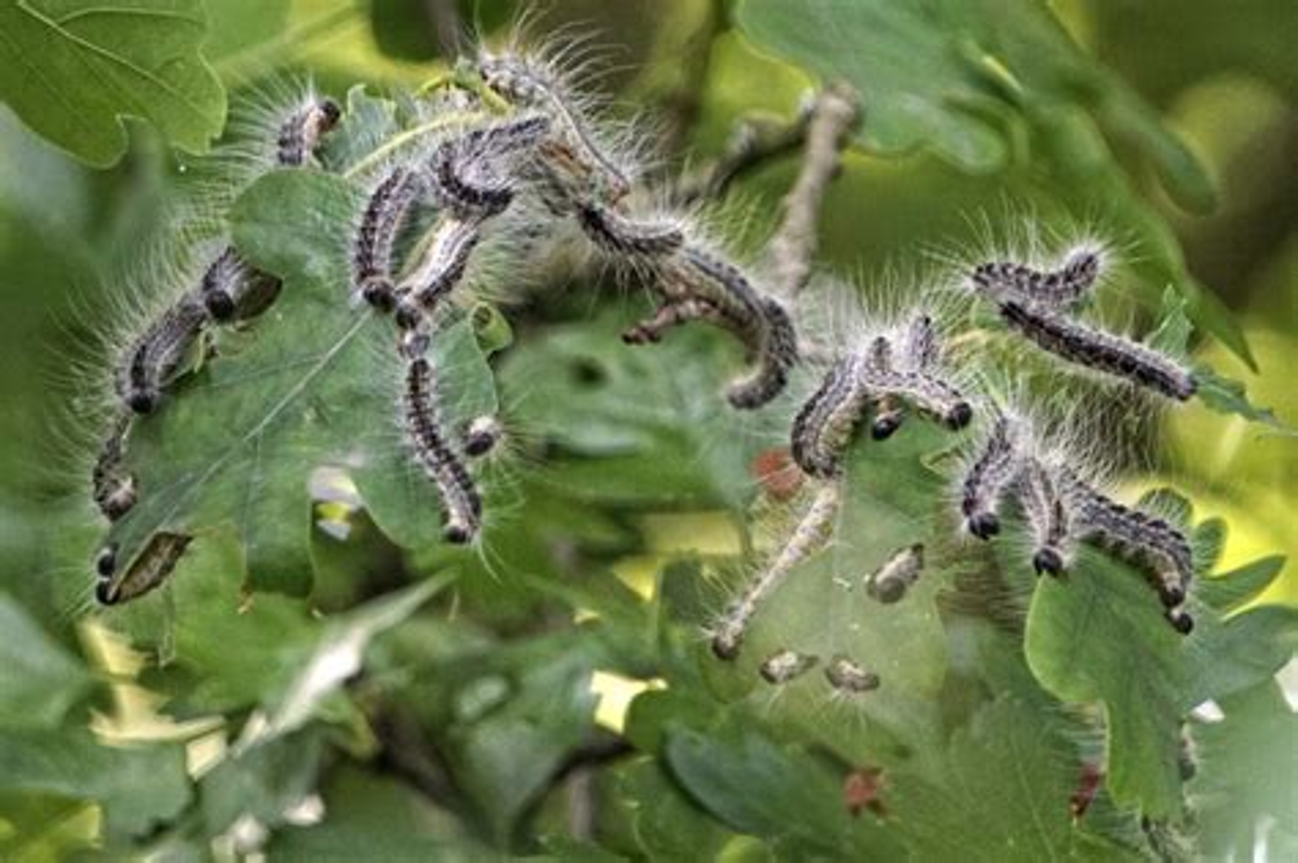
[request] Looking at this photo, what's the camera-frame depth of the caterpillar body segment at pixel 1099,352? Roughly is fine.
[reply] 48 centimetres
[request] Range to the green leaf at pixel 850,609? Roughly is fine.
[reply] 49 centimetres
